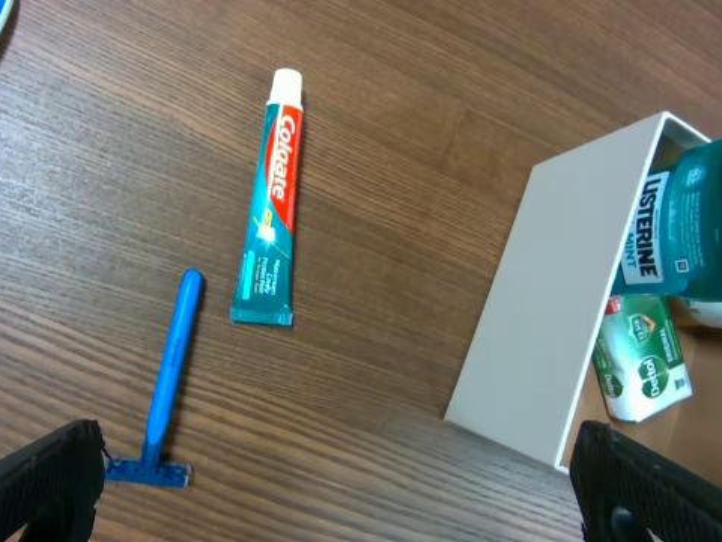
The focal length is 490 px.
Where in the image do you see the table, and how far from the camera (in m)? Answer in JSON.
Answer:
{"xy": [54, 271], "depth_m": 0.244}

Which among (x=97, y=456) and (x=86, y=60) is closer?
(x=97, y=456)

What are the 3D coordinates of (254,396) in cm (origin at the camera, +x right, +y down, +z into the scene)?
(-6.0, 7.1, 27.2)

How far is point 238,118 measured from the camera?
0.282 m

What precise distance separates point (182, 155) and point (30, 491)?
227 millimetres

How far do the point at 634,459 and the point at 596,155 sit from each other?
0.794ft

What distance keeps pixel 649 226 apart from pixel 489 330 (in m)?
0.103

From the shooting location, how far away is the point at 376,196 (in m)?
0.306

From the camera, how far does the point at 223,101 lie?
0.919ft

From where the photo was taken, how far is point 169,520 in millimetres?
253

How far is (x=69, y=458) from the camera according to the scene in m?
0.082

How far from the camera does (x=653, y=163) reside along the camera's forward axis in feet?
0.883

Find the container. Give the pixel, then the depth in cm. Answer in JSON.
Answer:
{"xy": [543, 307], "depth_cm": 26.4}

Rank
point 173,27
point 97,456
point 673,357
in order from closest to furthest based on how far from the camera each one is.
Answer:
point 97,456 < point 173,27 < point 673,357

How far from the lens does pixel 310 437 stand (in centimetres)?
28.0

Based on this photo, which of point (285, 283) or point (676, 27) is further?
point (676, 27)

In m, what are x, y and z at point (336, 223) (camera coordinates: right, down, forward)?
(-0.016, -0.029, 0.296)

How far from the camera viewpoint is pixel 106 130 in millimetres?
258

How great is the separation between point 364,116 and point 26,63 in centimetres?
18.9
